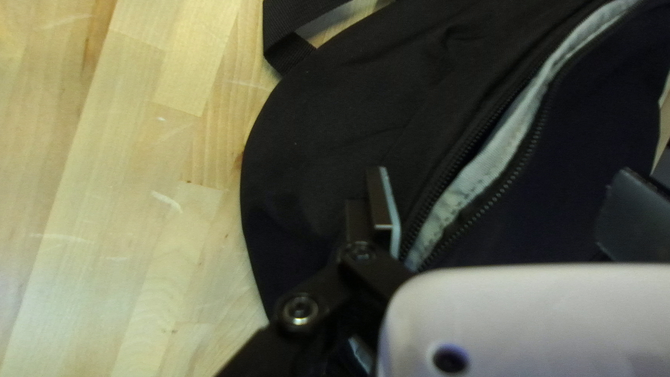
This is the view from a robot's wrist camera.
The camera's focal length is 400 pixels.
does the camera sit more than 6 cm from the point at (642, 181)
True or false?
True
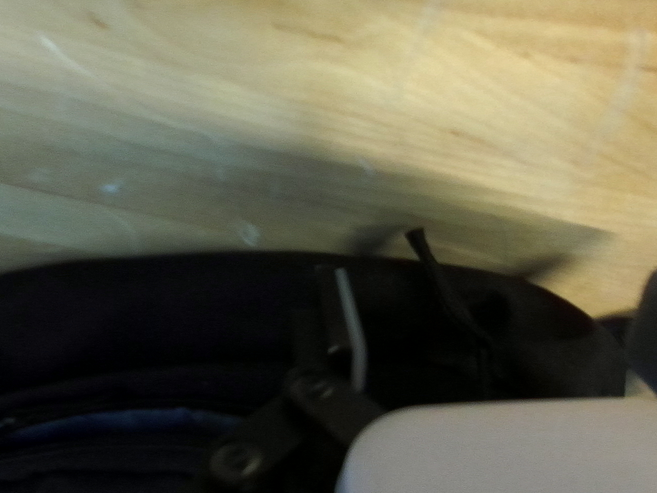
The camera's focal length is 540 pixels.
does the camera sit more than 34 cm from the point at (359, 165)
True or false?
False
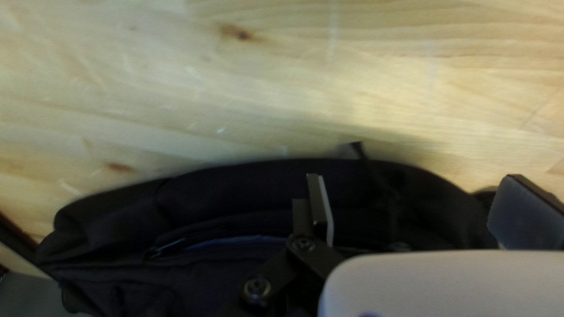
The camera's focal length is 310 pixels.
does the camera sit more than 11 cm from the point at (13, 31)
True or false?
True
